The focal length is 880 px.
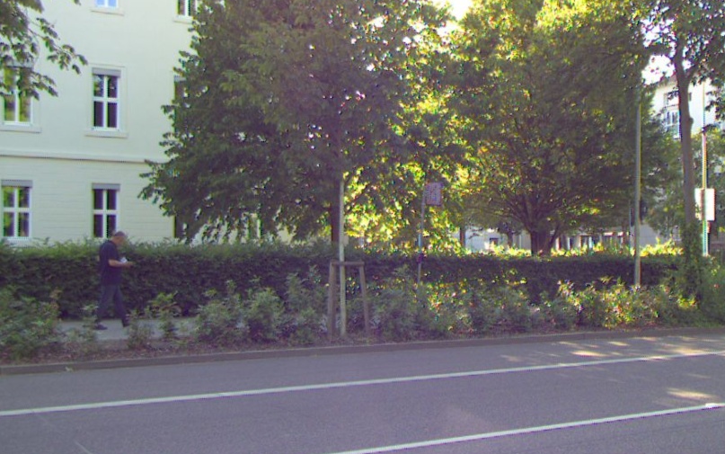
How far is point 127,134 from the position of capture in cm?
3332

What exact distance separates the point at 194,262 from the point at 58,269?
279 cm

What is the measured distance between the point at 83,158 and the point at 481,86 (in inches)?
595

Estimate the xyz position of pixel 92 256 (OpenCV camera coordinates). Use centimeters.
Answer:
(-484, 51, 1606)

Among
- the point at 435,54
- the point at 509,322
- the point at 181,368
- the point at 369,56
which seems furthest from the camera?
the point at 435,54

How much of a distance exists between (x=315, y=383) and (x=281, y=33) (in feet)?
20.6

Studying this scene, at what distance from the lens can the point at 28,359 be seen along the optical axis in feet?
37.8

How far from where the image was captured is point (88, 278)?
18012 millimetres

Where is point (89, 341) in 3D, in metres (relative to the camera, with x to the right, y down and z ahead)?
(-3.79, 1.53, 12.43)

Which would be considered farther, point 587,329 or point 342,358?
point 587,329

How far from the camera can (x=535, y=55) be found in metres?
20.7

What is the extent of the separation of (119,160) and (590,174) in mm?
17270

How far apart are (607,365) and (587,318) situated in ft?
20.8

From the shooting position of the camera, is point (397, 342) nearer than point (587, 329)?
Yes

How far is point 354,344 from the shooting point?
45.5 feet

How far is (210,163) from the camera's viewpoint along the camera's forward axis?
24.6m

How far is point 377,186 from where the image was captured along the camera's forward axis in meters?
22.7

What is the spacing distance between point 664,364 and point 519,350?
2.63 m

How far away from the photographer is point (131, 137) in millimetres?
33432

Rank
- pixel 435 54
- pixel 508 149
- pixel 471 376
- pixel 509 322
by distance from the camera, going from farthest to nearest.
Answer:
pixel 508 149 > pixel 435 54 > pixel 509 322 > pixel 471 376

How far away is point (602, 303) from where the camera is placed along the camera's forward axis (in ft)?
62.1

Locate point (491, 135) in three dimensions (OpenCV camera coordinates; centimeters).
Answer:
(378, -257, 2563)

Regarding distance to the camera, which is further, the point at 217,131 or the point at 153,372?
the point at 217,131
